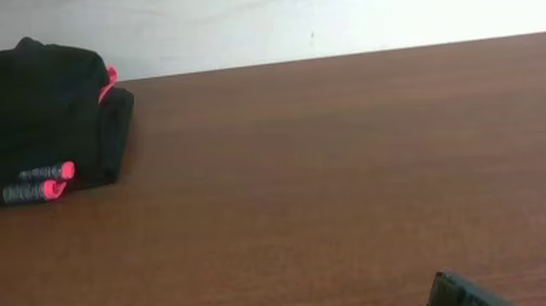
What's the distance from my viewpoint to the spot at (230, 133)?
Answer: roughly 48.1 cm
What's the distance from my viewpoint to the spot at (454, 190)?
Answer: roughly 39.4 cm
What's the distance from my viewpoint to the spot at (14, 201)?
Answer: roughly 37.6 cm
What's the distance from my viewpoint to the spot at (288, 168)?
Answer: roughly 42.5 cm
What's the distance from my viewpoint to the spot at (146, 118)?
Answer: roughly 51.2 cm
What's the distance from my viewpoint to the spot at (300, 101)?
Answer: roughly 53.3 cm
